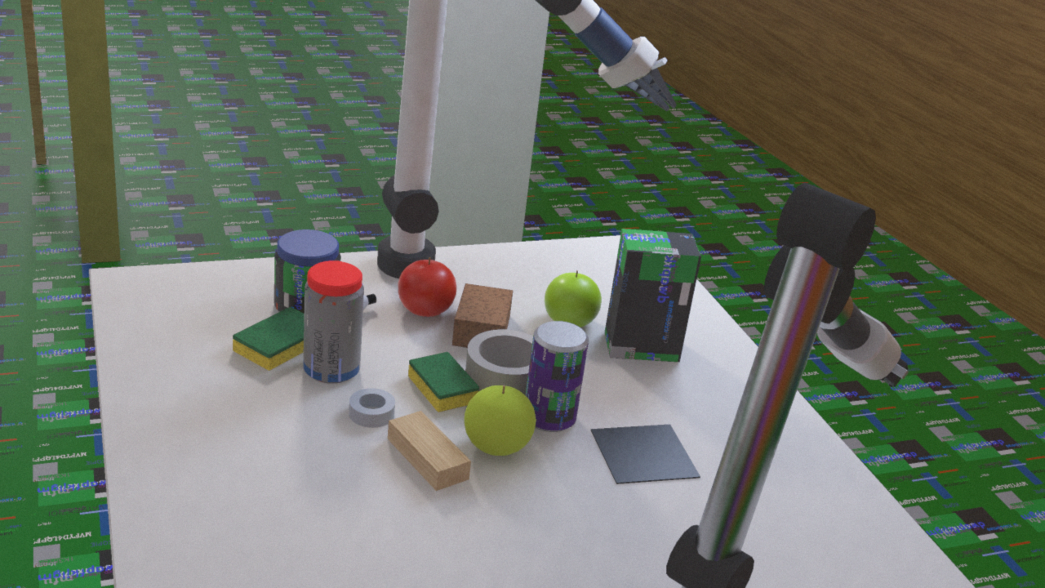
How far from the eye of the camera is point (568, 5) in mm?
1701

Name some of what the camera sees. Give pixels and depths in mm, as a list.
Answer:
- sponge (442, 380): 1497 mm
- box (481, 312): 1618 mm

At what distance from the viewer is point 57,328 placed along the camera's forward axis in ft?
10.415

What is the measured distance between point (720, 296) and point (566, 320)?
2.133 m

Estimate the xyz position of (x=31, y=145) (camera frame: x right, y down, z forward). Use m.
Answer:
(-1.663, -0.502, 4.118)

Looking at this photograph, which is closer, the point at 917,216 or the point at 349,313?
the point at 349,313

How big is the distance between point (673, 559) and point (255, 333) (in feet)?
2.154

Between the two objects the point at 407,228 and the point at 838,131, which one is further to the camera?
the point at 838,131

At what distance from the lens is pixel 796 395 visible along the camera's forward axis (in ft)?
5.256

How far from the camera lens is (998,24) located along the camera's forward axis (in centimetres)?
370.1

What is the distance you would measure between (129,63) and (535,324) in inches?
145.66

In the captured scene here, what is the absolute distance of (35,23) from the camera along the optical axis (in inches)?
203.55

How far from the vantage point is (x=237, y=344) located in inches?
60.50

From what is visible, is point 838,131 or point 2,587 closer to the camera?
point 2,587

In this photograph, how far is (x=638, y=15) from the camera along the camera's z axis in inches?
216.81

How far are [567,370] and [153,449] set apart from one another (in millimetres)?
478

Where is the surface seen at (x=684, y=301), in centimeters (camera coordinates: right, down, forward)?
(21.2, 1.0, 159.5)

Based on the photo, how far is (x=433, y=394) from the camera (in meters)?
1.483
